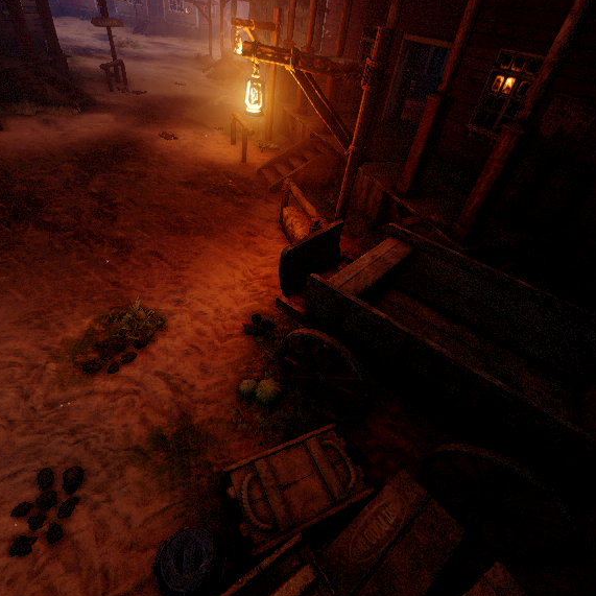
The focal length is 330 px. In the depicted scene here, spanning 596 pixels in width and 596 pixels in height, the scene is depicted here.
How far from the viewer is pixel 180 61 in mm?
22262

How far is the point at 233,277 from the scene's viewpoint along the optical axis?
553cm

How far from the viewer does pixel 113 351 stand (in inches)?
160

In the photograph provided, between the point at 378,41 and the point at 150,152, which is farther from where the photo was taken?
the point at 150,152

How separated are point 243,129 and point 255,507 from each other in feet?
29.7

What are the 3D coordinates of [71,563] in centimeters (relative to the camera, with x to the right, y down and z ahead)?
(-177, 208, 253)

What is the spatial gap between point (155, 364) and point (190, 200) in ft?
14.9

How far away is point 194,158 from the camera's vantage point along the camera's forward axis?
9413 mm

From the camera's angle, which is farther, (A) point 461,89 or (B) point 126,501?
(A) point 461,89

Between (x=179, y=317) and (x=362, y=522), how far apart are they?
339 cm

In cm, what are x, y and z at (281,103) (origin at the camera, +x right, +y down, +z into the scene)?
(-58, -657, 1152)

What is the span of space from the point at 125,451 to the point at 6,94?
13081 millimetres

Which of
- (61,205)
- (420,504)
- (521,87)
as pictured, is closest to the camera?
(420,504)

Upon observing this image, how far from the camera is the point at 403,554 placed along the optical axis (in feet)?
7.57

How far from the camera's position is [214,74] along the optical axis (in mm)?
18909

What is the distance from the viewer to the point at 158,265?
5.51 metres

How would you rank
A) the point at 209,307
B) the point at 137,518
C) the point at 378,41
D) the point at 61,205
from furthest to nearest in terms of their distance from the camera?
the point at 61,205, the point at 209,307, the point at 378,41, the point at 137,518

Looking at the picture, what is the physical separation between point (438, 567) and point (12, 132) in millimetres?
12803

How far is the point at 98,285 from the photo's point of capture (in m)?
4.96

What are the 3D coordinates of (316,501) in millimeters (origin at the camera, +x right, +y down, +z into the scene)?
(144, 1596, 2574)

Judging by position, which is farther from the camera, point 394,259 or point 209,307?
point 209,307

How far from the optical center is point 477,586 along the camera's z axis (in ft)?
6.84

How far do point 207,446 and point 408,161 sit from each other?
231 inches
